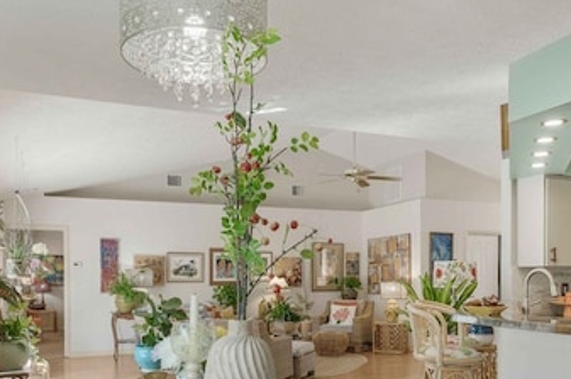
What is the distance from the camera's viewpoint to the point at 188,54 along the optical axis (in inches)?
89.4

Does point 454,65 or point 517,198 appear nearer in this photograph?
point 454,65

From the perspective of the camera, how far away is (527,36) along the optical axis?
2.87 m

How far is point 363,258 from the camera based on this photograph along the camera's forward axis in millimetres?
11062

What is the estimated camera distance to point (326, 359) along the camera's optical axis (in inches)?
340

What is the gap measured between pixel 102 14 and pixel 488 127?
126 inches

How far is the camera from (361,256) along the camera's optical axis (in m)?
11.1

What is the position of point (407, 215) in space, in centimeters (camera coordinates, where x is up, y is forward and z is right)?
(-47, 985, 209)

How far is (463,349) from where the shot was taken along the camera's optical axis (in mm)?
3497

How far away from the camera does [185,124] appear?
7068 millimetres

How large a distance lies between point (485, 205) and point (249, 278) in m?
9.25

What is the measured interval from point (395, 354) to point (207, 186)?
830 cm

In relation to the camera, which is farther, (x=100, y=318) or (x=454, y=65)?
(x=100, y=318)

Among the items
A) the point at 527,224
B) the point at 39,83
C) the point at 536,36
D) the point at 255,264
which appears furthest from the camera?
the point at 527,224

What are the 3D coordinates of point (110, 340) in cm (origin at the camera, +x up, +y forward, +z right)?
(-248, 932, -284)

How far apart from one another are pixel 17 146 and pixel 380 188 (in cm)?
651

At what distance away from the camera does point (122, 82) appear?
11.7 feet

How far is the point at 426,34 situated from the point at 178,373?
197cm

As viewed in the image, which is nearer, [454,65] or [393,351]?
[454,65]

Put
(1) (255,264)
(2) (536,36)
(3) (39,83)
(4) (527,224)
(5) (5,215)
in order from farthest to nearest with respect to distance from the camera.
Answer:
(5) (5,215)
(4) (527,224)
(3) (39,83)
(2) (536,36)
(1) (255,264)

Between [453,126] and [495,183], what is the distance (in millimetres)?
5848

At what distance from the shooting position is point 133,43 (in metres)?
2.13

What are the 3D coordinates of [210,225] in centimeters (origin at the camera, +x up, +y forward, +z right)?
(-66, 1021, -130)
